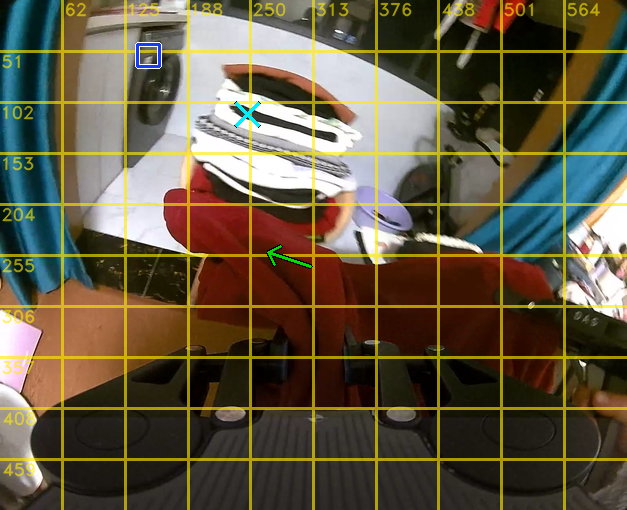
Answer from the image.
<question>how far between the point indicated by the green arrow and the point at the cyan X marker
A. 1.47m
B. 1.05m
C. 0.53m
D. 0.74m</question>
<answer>D. 0.74m</answer>
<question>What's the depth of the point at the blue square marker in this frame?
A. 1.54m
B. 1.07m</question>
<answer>B. 1.07m</answer>
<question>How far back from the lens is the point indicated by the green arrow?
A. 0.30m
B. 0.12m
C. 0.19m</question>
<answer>B. 0.12m</answer>
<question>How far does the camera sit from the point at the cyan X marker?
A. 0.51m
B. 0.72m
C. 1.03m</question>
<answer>B. 0.72m</answer>
